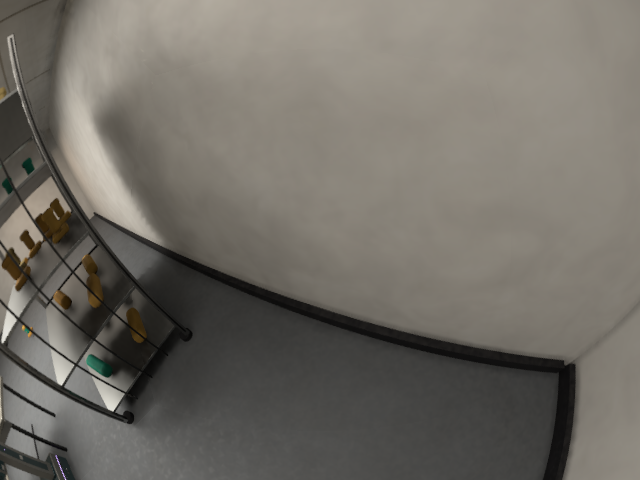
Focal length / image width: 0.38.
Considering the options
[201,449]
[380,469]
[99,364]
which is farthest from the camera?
[99,364]

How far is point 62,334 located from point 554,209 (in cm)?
307.2

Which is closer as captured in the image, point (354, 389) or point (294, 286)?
point (354, 389)

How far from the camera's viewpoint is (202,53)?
2.345 feet

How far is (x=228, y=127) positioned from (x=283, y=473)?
1.884 meters

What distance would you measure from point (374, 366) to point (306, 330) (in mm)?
565

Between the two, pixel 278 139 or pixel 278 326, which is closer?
pixel 278 139

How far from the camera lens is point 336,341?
5.233ft

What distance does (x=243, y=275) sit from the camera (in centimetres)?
200.3

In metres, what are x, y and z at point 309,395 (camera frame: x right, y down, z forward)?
(-0.067, 0.992, 1.332)

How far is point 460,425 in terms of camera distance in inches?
37.87

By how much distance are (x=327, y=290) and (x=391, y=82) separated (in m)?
1.226

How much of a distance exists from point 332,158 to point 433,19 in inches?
23.03

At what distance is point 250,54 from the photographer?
26.17 inches

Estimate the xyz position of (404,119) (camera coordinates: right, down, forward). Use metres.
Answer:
(0.252, -0.359, 0.633)

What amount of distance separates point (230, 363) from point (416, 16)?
6.961 feet

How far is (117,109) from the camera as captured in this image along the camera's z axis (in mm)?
1232

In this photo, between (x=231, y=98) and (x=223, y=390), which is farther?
(x=223, y=390)

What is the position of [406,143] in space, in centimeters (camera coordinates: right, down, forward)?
(26.9, -30.0, 68.4)

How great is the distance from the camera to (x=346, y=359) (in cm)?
148.0

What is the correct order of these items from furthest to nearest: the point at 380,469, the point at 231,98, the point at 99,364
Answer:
the point at 99,364, the point at 380,469, the point at 231,98

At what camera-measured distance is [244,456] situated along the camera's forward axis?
1.043 m

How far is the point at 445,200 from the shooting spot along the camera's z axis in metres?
0.748
